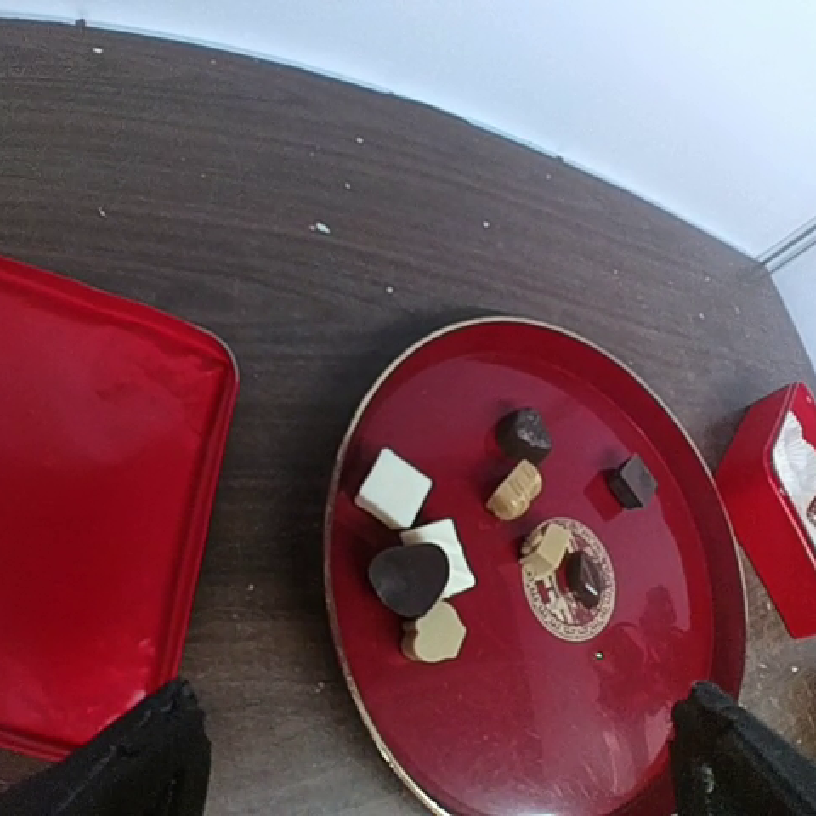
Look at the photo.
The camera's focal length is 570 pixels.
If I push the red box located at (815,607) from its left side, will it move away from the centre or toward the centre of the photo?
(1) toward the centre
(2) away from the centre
2
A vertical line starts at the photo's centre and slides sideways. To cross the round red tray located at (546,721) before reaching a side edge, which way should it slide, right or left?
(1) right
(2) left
1
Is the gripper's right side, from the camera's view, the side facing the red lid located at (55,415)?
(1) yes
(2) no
2
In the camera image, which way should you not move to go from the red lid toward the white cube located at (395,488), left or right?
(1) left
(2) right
1
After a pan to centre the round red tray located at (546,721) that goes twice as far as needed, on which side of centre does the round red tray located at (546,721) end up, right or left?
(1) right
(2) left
2
